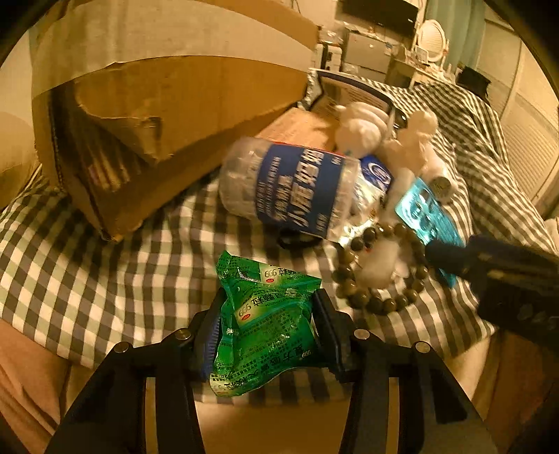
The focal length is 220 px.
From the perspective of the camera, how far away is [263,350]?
8.0cm

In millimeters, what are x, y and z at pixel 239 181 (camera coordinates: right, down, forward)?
(-20, -36, 131)

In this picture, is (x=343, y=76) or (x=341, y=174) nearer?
(x=341, y=174)

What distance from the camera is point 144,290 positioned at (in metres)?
0.130

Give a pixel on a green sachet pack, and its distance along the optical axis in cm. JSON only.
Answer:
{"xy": [265, 325], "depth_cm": 8.8}

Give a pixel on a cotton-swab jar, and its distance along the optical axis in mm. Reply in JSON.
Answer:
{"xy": [290, 188], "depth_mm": 121}

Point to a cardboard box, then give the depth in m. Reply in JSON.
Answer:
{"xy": [157, 91], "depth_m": 0.064}

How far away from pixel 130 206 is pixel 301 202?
0.318 feet

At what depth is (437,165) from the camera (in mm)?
179

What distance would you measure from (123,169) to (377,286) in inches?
6.59

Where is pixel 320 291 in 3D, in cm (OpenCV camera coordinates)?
(2.6, 2.8, 11.0)

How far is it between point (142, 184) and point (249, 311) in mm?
85

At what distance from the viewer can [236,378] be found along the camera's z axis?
0.071 m

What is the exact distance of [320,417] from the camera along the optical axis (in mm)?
91

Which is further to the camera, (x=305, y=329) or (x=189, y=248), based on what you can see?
(x=189, y=248)

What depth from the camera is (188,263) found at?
5.72 inches

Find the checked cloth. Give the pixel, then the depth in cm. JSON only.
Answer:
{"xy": [87, 272], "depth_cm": 11.2}

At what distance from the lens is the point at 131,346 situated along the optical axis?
6.5 cm

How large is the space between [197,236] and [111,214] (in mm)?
69

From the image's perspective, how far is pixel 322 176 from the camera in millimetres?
116

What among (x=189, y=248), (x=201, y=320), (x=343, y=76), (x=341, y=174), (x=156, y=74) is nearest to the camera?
(x=156, y=74)
